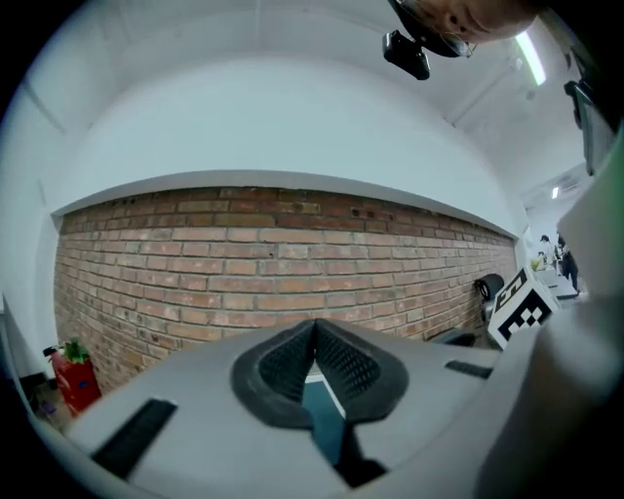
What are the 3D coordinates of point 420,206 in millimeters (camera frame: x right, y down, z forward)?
(527, -210, 616)

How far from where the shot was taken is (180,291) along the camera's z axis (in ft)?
1.323

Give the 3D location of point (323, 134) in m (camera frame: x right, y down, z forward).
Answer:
(0.038, -0.440, 0.484)

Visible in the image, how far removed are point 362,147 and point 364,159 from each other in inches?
2.73

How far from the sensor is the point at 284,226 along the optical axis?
1.725ft

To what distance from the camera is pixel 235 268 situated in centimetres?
46.3

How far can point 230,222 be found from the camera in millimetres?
490

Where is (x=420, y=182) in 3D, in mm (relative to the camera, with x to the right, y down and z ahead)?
(488, -302, 551)

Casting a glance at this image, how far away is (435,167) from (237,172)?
38.73 inches

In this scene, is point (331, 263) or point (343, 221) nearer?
point (331, 263)

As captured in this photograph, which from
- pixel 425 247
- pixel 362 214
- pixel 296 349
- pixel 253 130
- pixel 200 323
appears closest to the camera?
pixel 296 349

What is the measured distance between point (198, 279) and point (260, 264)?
230 millimetres

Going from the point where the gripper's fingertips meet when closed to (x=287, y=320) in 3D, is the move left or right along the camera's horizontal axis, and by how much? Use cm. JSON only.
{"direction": "left", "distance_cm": 9.5}

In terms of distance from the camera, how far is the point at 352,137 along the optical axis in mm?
515

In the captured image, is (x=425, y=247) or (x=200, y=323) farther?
(x=425, y=247)

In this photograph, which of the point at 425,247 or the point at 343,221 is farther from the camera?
the point at 425,247

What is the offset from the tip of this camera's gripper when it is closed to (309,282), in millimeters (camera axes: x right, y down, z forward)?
(-21, 62, 391)

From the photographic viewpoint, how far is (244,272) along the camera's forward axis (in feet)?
1.528

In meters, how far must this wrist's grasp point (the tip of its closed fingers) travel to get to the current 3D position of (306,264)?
0.405

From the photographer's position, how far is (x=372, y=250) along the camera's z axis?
1.895ft

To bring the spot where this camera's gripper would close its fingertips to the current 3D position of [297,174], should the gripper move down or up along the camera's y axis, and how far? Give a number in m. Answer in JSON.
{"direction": "up", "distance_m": 0.289}

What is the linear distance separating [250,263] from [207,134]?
51.1cm

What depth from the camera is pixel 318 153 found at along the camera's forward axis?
456 mm

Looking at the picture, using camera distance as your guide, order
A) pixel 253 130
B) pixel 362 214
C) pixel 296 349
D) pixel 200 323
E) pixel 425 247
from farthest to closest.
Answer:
pixel 425 247 → pixel 362 214 → pixel 253 130 → pixel 200 323 → pixel 296 349

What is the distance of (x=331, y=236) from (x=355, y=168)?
0.265 metres

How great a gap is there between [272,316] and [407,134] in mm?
1129

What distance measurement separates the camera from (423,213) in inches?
27.32
